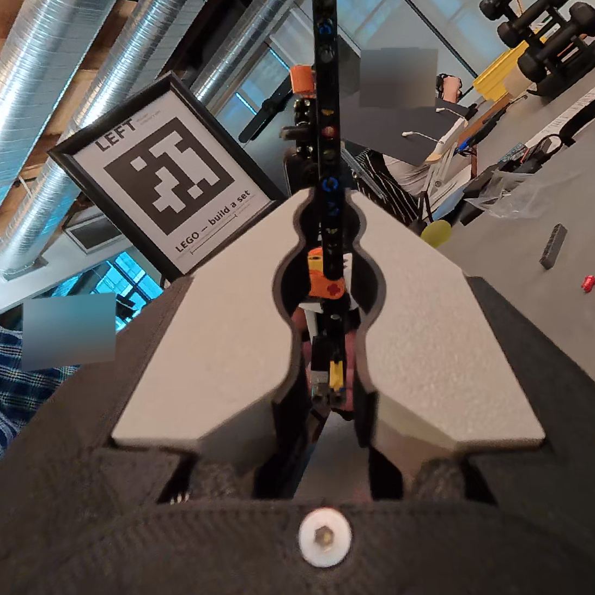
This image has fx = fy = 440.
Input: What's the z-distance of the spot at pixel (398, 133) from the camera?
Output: roughly 956 mm
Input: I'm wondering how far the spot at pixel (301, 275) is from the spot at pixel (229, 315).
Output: roughly 25 mm
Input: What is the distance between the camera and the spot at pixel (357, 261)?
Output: roughly 101 mm
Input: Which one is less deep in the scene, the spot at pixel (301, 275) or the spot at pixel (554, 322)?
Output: the spot at pixel (301, 275)
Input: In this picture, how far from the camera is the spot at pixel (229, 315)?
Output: roughly 87 mm
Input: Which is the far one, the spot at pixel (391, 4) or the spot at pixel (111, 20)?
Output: the spot at pixel (391, 4)
